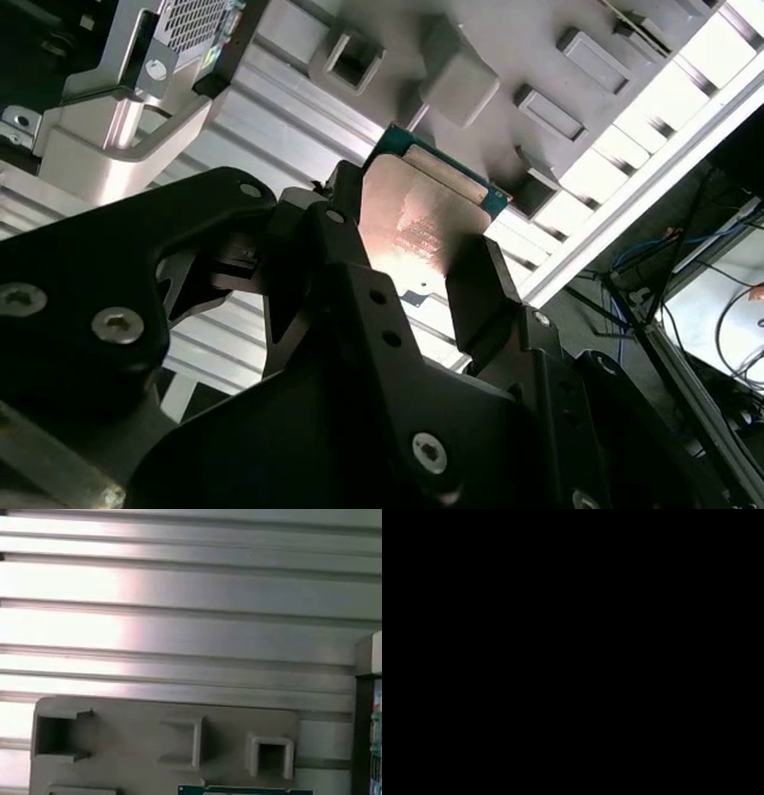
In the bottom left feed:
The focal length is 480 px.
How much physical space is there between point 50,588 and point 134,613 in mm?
75

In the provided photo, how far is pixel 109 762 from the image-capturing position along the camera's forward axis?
0.390 metres

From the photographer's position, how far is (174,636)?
1.321 ft

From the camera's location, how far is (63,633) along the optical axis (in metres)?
0.408

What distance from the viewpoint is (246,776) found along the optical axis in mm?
382

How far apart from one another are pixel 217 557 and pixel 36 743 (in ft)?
0.686

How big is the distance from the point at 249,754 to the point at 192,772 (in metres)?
0.054

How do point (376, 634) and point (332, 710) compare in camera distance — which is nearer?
point (376, 634)

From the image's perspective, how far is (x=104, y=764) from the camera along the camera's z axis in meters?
0.389

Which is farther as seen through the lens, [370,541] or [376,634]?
[370,541]

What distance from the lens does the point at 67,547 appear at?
0.415 meters

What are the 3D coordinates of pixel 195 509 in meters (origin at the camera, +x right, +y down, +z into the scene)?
(0.004, -0.122, 0.411)

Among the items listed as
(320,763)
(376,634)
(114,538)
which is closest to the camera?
(376,634)

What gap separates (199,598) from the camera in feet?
1.326

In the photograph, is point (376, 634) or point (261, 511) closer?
point (376, 634)

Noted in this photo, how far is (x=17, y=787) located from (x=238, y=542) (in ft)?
0.913

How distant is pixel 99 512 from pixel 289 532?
0.164 metres

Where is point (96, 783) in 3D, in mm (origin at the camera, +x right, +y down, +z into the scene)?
(-77, 108, 388)

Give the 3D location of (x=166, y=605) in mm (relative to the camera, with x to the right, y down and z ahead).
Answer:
(-20, -40, 405)

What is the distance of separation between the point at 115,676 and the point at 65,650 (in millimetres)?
48

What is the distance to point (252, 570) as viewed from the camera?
1.324 ft

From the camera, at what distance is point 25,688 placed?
40.7cm

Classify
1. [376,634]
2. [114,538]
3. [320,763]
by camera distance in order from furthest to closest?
[114,538] → [320,763] → [376,634]
